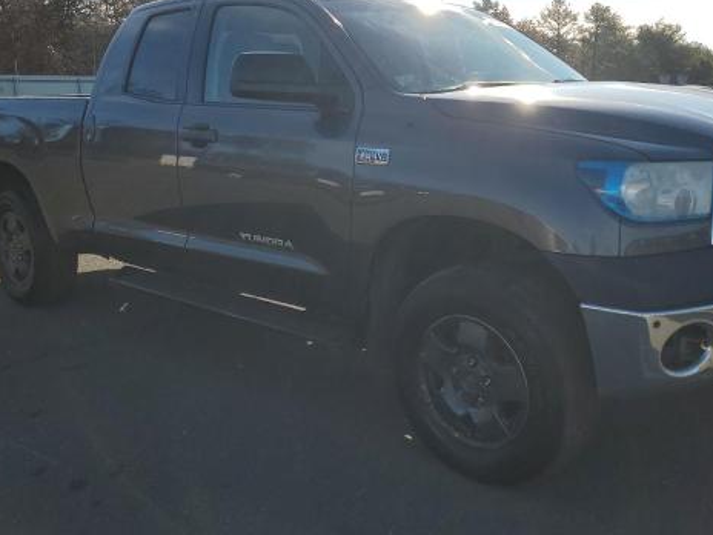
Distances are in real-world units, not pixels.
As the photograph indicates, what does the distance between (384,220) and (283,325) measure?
0.80 meters

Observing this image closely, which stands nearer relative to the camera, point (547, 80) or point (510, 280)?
point (510, 280)

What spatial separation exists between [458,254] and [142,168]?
6.55ft

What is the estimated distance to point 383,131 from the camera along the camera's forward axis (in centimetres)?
339

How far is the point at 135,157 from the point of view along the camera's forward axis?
15.0ft

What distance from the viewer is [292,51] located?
401 centimetres

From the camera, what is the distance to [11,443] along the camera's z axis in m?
3.72

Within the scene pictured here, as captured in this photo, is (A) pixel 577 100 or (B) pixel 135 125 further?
(B) pixel 135 125

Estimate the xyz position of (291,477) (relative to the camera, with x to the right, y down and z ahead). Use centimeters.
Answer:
(-27, 86, 337)

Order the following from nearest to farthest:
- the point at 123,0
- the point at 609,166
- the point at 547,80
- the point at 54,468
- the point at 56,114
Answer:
the point at 609,166
the point at 54,468
the point at 547,80
the point at 56,114
the point at 123,0

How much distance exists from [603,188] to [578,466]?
1265mm

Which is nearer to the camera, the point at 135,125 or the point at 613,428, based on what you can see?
the point at 613,428

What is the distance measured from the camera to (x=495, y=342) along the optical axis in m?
3.14

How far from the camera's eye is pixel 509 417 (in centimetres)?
319

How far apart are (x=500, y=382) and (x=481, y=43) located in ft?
6.43

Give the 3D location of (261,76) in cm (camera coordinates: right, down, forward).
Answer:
(-42, -85, 360)

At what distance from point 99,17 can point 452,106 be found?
163 feet

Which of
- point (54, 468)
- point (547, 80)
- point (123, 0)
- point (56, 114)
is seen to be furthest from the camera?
point (123, 0)

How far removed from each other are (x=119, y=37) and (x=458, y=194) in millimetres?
2993

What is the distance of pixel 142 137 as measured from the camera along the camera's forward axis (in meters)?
4.52

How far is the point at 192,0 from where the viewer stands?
455 cm

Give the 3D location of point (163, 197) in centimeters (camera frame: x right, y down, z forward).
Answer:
(-106, -38, 446)

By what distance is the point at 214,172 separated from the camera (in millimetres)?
4094
